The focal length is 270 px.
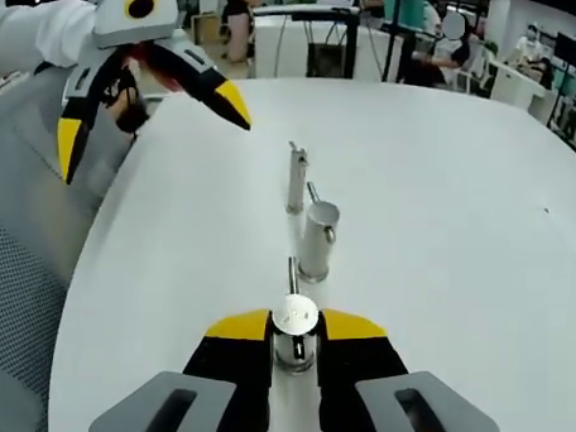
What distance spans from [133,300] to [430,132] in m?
0.472

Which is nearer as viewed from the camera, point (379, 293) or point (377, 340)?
point (377, 340)

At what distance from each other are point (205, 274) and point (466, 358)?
212 millimetres

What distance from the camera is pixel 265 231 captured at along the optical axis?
0.233 meters

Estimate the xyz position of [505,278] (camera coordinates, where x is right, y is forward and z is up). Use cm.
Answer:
(21.2, 19.4, -6.6)

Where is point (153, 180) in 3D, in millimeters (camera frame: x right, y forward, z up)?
(-153, 277, 39)

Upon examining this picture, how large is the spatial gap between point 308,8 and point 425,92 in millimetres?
360

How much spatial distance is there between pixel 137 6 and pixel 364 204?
0.278 m

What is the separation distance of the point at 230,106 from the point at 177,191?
0.109 metres

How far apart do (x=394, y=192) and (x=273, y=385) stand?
0.225 meters

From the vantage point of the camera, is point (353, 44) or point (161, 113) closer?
point (161, 113)

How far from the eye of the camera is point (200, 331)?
0.165m

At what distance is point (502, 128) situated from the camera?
473 millimetres

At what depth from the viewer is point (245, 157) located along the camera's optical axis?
1.033 feet

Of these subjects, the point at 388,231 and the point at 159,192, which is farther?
the point at 159,192

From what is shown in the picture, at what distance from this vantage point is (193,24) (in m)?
3.908

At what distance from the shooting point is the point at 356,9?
1.599ft

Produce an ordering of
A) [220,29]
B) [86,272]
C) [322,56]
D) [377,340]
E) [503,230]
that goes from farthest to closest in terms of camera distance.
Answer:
1. [220,29]
2. [322,56]
3. [503,230]
4. [86,272]
5. [377,340]

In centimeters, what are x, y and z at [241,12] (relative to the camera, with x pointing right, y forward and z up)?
(-59.4, 274.0, 265.3)

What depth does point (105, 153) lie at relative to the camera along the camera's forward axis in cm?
29.4

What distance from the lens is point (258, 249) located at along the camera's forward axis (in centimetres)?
21.9

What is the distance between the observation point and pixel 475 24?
10.099ft

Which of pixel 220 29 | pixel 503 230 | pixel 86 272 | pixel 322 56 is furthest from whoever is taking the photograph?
pixel 220 29
